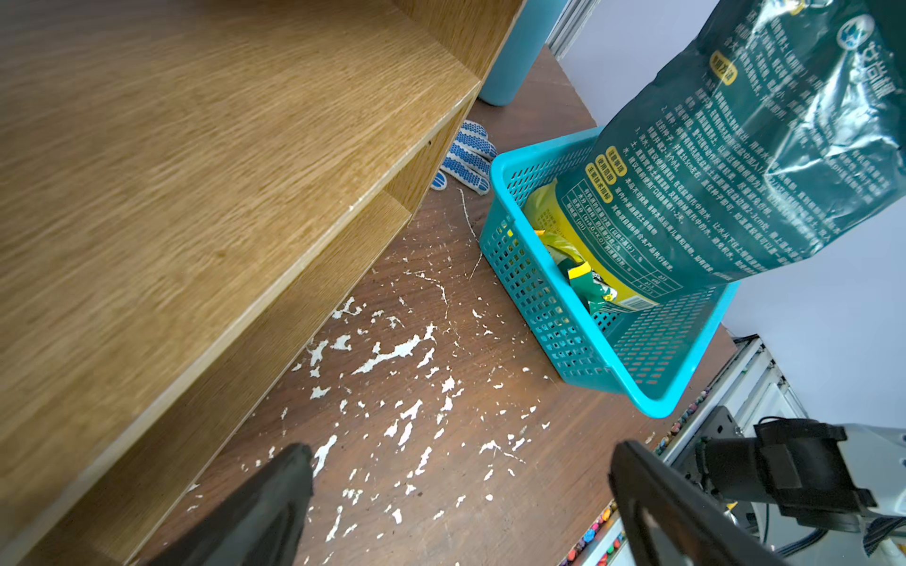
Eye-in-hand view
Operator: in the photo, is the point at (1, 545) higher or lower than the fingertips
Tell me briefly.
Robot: The point at (1, 545) is lower in the photo.
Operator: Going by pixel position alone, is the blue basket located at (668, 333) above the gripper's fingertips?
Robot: Yes.
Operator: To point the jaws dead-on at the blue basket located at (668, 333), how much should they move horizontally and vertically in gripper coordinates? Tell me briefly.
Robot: Move the gripper 24.7 centimeters right and 13.1 centimeters down.
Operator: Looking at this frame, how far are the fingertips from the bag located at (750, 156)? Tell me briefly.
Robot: 31.6 centimeters.
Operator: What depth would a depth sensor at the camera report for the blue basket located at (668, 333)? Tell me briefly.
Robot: Roughly 36.9 centimeters from the viewpoint.
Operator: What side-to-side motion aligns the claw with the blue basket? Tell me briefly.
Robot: Should be 24.7 centimeters right.
